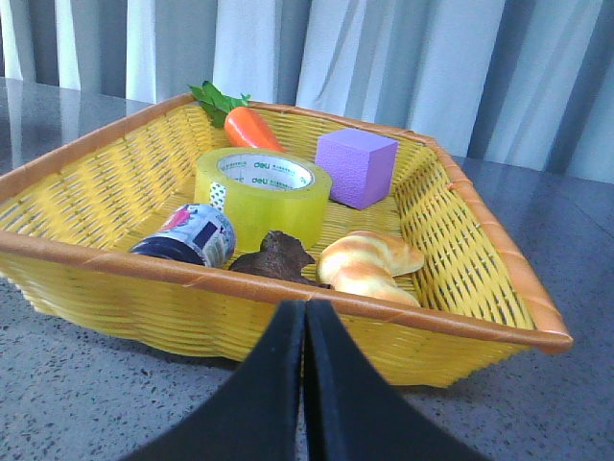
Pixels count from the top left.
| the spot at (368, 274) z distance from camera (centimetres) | 28.6 |
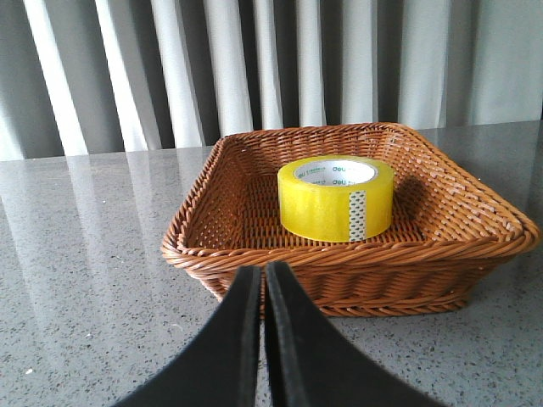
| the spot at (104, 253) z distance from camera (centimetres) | 41.6 |
